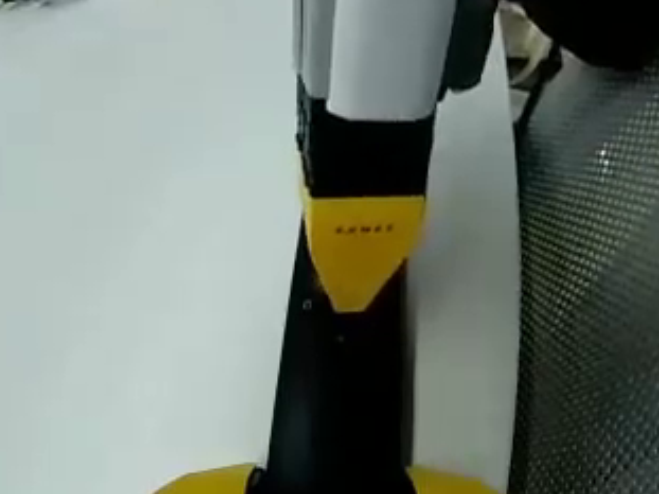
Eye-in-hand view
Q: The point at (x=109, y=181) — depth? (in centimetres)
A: 20.2 centimeters
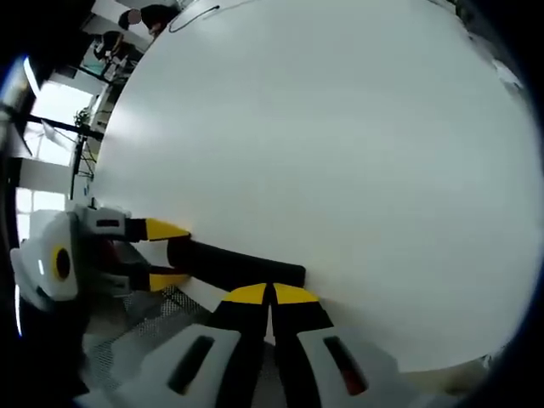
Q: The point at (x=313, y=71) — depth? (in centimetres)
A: 12.4 centimeters
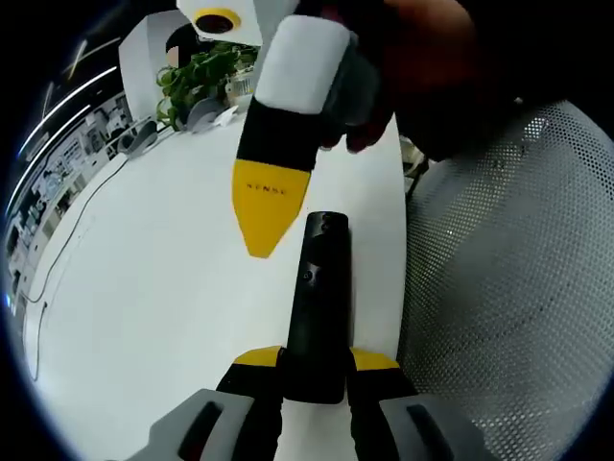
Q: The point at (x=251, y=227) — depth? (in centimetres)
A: 7.0 centimeters
